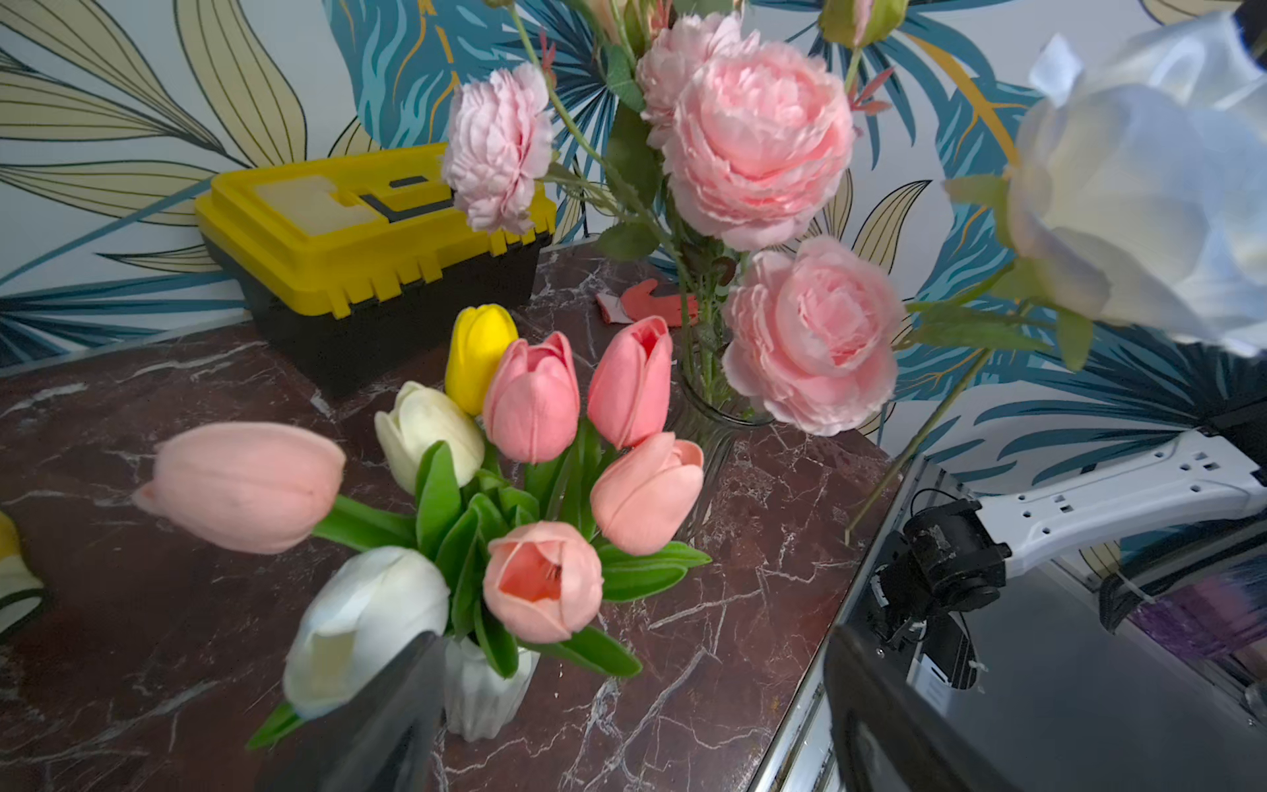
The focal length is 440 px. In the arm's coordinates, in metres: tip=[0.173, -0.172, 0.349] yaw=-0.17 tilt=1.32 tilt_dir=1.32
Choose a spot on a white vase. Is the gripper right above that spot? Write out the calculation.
White vase: at (480, 692)
Spot straight below the gripper: below the image
Error right in the image ≈ -0.028 m
Error up in the image ≈ 0.044 m
Image right, in the arm's axes = (cos(yaw), sin(yaw)) = (cos(-0.17), sin(-0.17)) = (0.986, -0.169)
Image up, in the arm's axes = (-sin(yaw), cos(yaw)) = (0.169, 0.986)
Move = error right × image right + error up × image up = -0.028 × (0.986, -0.169) + 0.044 × (0.169, 0.986) = (-0.020, 0.048) m
Goal = tip + move = (0.173, -0.172) + (-0.020, 0.048) = (0.153, -0.124) m
Length of the move = √((-0.020)² + 0.048²) = 0.052 m
Lined up (within 0.02 m)? 0.052 ≥ 0.02, so no
